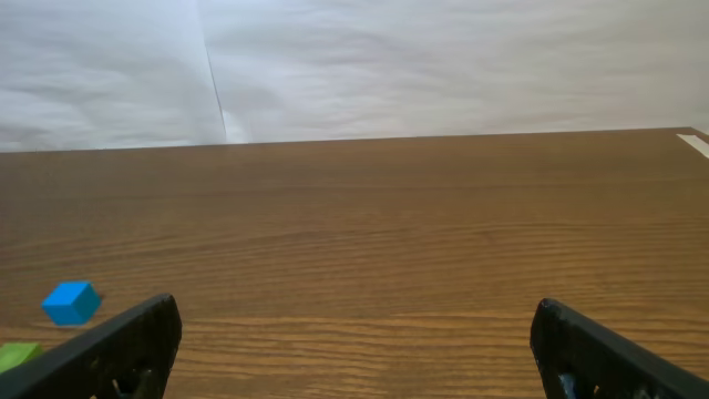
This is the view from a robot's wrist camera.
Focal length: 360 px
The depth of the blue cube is 307 mm.
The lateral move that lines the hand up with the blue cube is 243 mm to the left.
